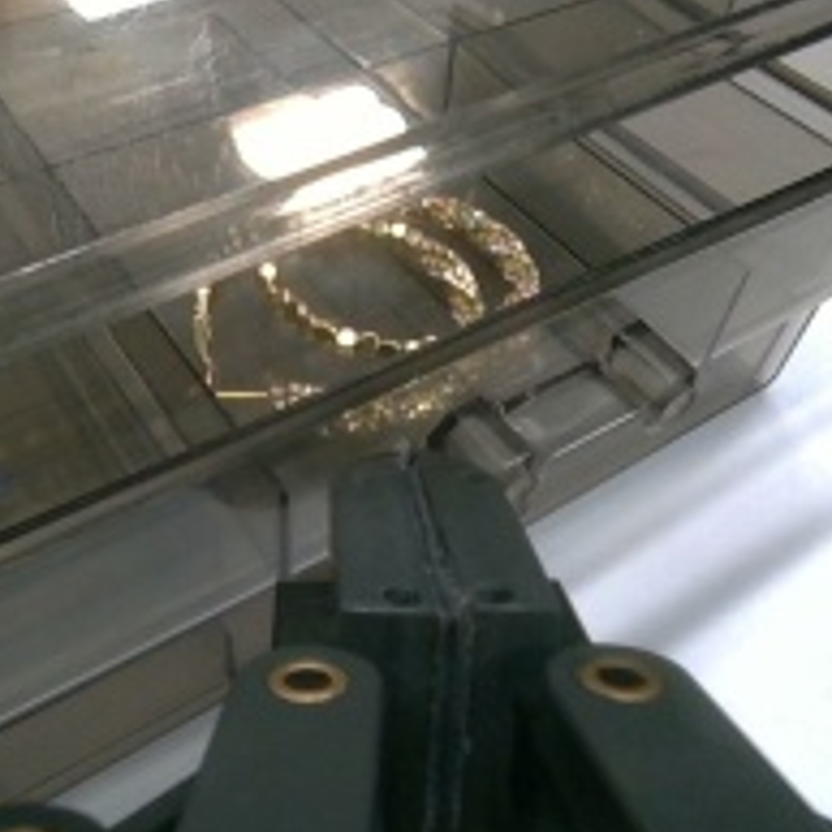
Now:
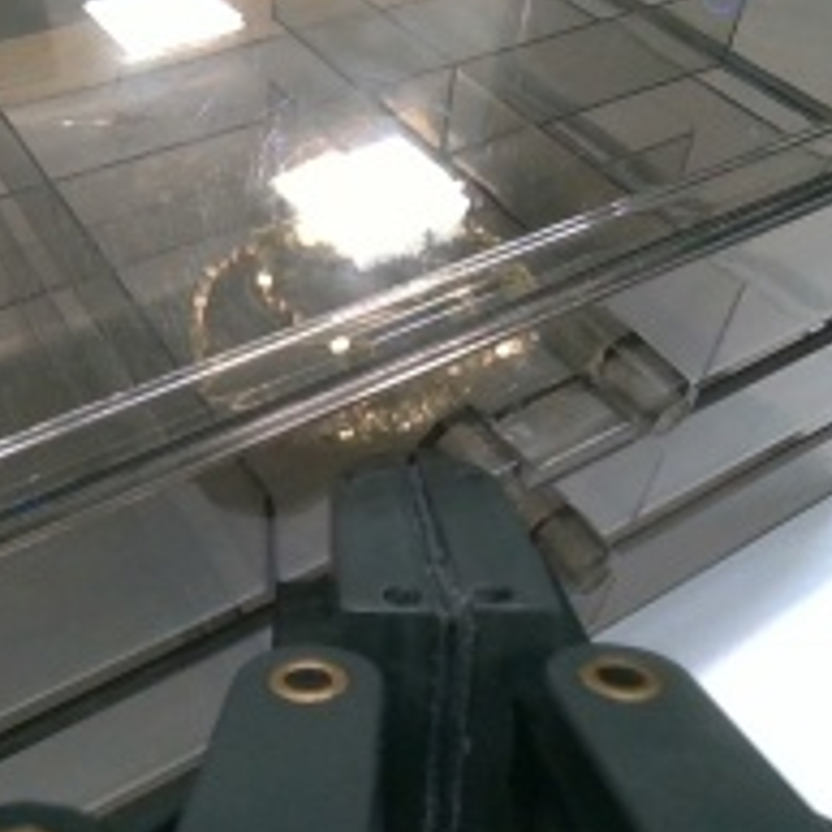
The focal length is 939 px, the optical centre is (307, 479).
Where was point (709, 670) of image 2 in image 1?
[630, 557]
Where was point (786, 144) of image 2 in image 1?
[671, 42]
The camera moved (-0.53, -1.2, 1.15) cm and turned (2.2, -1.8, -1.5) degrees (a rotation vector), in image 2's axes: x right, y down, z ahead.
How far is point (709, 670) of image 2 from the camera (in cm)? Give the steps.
Same point in image 1: (630, 557)
Lens distortion: small
Without the rotation = (630, 557) rotated by (-2.2, 1.8, 1.5) degrees = (662, 604)
Shift in y = 604 − 670 = -66 px
Pixels from centre = 604 − 479 = 125 px
Depth = (focal length × move down − pixels from centre × move ahead) / shift = (939 × (-1.2) − 125 × 1.15) / (-66) = (-1126.8 − 143.75) / (-66) = -1270.55 / (-66) = 19.3 cm
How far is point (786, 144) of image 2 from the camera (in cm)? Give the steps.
Same point in image 1: (671, 42)
Lens distortion: small
Without the rotation = (671, 42) rotated by (-2.2, 1.8, 1.5) degrees = (710, 90)
Shift in x = 710 − 786 = -76 px
Pixels from centre = 710 − 307 = 403 px
Depth = (focal length × move right − pixels from centre × move ahead) / shift = (939 × (-0.53) − 403 × 1.15) / (-76) = (-497.67 − 463.45) / (-76) = -961.12 / (-76) = 12.6 cm
